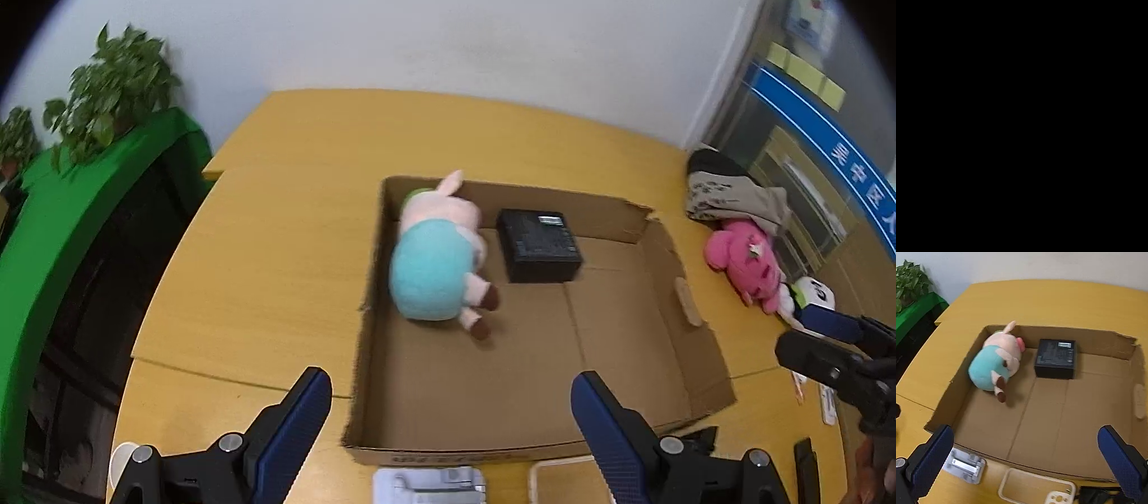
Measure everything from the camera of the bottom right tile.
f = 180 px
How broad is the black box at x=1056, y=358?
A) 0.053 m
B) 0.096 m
B) 0.096 m
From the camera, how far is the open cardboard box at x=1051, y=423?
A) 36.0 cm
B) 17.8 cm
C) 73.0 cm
A) 36.0 cm
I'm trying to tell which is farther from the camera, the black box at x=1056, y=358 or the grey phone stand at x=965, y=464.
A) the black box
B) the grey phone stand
A) the black box
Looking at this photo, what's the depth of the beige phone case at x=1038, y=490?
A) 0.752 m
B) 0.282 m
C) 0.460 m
B) 0.282 m
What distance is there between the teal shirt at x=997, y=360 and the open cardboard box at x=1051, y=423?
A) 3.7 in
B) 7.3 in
B) 7.3 in
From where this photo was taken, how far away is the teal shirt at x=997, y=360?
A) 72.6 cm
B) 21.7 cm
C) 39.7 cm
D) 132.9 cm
C) 39.7 cm
